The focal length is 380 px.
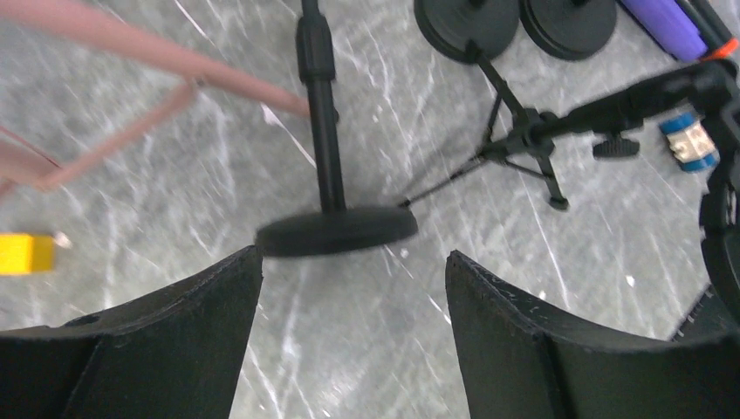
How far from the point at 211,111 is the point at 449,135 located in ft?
0.69

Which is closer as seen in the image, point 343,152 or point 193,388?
point 193,388

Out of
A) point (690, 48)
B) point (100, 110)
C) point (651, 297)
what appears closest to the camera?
point (100, 110)

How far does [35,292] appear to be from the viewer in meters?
0.26

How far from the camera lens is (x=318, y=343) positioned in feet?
0.99

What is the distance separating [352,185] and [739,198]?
240 millimetres

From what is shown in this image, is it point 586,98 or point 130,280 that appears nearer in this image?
point 130,280

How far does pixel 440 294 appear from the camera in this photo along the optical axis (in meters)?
0.33

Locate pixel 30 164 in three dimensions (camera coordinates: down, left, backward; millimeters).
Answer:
(-28, 198, -218)

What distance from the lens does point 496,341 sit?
0.296 ft

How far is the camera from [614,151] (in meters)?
0.20

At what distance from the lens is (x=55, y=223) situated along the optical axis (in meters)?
0.27

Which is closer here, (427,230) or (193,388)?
(193,388)

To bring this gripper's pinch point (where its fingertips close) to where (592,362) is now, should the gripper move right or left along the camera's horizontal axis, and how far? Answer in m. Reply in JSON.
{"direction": "right", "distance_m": 0.037}

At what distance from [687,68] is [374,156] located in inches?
8.58

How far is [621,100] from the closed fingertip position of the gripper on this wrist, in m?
0.16

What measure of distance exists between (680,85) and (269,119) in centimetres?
26.9

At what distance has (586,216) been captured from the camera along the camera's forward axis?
379 millimetres

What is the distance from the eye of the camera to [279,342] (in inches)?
11.60

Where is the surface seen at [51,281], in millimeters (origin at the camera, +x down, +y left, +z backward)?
(49, 225, -264)

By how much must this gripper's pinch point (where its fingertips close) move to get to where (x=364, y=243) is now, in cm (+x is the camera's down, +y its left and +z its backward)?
(0.2, -0.3, -8.0)

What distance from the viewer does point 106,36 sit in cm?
13.6

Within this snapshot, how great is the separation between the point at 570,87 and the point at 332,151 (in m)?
0.29

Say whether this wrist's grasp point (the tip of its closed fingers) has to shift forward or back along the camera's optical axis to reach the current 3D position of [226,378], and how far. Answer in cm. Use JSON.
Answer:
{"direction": "back", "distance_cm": 3.7}

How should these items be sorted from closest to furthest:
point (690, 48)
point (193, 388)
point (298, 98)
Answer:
point (193, 388) < point (298, 98) < point (690, 48)

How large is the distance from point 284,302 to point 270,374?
5.6 centimetres

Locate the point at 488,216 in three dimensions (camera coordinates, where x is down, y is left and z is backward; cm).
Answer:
(0.5, -11.2, -35.3)
